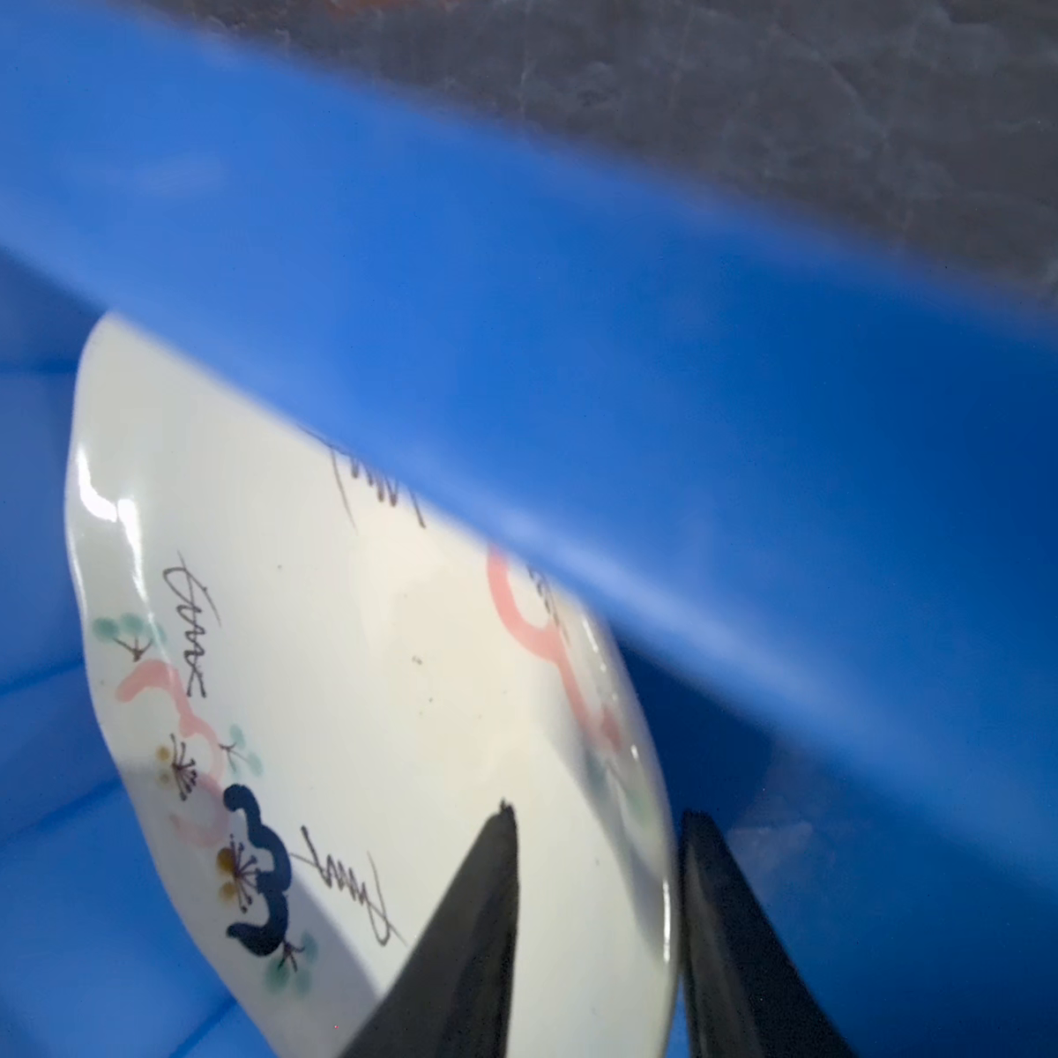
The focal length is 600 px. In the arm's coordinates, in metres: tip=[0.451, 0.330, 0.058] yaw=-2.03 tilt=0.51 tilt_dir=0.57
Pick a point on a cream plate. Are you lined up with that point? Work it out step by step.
Cream plate: pixel (335, 659)
Going straight down, the gripper lands at: (616, 804)
Gap right in the image ~ -0.082 m
Gap up in the image ~ 0.004 m
Image right, in the arm's axes = (cos(yaw), sin(yaw)) = (cos(-2.03), sin(-2.03)) = (-0.443, -0.896)
Image up, in the arm's axes = (-sin(yaw), cos(yaw)) = (0.896, -0.443)
Move = gap right * image right + gap up * image up = -0.082 * (-0.443, -0.896) + 0.004 * (0.896, -0.443) = (0.040, 0.072) m
Goal = tip + move = (0.451, 0.330) + (0.040, 0.072) = (0.491, 0.402) m
Length of the move = sqrt(0.040**2 + 0.072**2) = 0.082 m
Lined up (within 0.02 m)? 0.082 >= 0.02, so no
